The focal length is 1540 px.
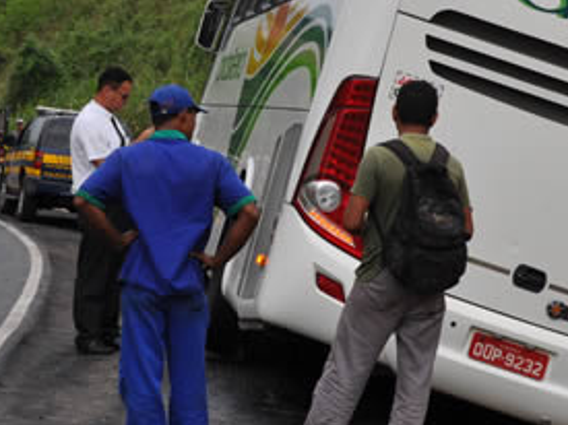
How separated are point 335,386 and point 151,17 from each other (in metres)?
48.0

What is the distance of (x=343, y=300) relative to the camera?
7.89 m

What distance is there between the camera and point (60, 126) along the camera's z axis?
84.9ft

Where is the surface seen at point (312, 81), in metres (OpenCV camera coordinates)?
(0.16, -0.74, 8.60)

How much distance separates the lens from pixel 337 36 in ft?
26.7

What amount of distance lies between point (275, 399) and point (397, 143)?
3142 millimetres

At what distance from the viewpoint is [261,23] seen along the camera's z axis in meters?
11.7

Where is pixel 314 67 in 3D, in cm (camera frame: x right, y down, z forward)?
(18, -82, 866)

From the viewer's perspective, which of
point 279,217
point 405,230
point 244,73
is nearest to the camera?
point 405,230

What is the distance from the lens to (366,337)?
7132 mm

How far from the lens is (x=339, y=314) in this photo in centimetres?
793

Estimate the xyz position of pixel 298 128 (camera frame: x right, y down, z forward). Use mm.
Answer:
(81, -467, 8575)

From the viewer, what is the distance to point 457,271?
6847 millimetres

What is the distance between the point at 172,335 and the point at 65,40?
5082cm

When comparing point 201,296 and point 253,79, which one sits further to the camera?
point 253,79

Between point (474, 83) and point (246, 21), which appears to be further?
point (246, 21)

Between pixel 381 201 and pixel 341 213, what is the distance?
961 millimetres

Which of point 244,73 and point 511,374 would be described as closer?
point 511,374

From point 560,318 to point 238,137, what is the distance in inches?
171

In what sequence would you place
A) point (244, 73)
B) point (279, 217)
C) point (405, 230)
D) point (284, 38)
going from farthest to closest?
point (244, 73) → point (284, 38) → point (279, 217) → point (405, 230)

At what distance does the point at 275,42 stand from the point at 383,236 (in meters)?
3.78

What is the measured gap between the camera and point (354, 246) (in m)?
7.89

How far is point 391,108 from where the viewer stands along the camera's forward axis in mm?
7849
